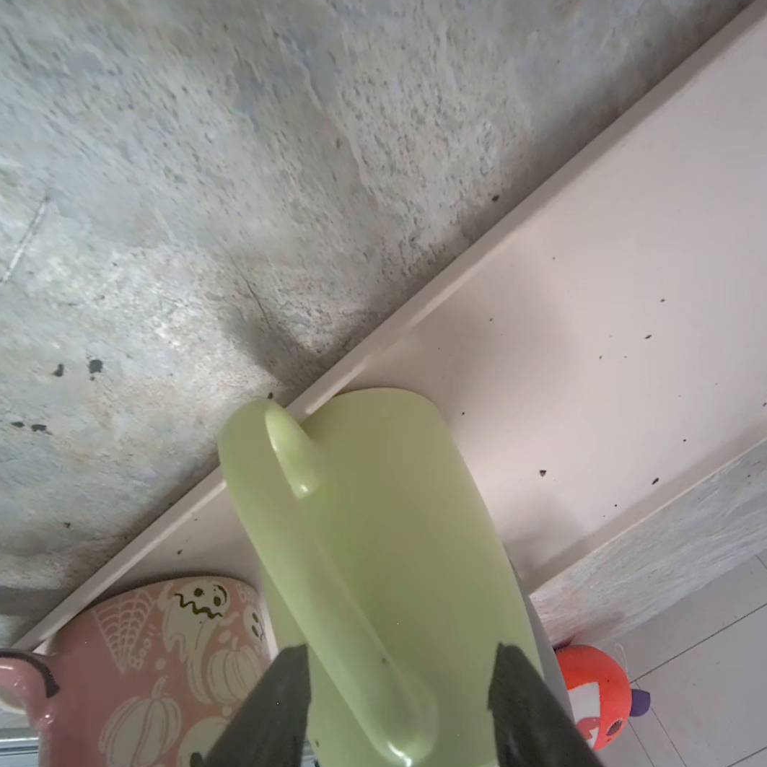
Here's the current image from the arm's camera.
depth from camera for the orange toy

Its depth is about 20.4 inches.

